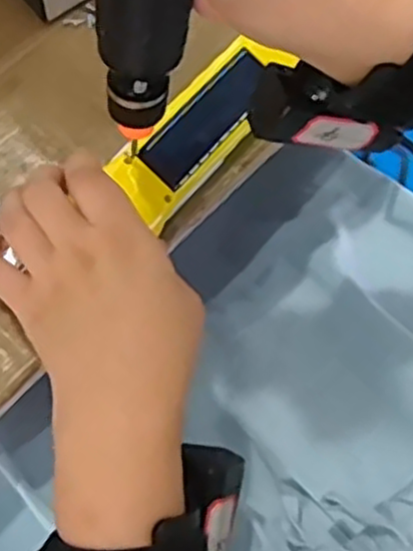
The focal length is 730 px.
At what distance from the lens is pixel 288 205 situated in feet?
1.971

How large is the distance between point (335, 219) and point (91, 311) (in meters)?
0.276

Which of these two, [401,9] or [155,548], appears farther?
[155,548]

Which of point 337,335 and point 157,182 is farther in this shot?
point 337,335

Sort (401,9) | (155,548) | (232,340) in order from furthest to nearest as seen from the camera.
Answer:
(232,340) → (155,548) → (401,9)

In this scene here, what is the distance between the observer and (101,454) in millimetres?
290

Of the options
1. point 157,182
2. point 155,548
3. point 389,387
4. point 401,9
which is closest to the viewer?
point 401,9

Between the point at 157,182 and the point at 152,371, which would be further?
the point at 157,182

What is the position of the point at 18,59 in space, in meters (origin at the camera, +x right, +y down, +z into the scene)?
(-0.116, -0.133, 0.431)

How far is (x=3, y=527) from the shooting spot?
425mm

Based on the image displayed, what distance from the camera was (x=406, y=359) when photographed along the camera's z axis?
0.437m

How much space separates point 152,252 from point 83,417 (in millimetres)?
82

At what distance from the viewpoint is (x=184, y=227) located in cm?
40.5

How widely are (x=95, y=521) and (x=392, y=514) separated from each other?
0.417 feet

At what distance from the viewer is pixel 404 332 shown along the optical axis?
1.475 feet

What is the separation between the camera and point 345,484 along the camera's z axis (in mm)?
389

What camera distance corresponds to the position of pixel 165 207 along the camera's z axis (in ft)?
1.205

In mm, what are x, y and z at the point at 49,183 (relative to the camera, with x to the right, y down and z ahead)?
(-74, -44, 337)

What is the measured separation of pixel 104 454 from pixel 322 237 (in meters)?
0.294

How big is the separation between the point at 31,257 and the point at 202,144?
0.540 feet

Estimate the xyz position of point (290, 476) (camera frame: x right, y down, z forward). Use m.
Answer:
(0.043, 0.103, 0.396)

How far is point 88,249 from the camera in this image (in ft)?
1.080

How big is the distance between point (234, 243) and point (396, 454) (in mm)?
241
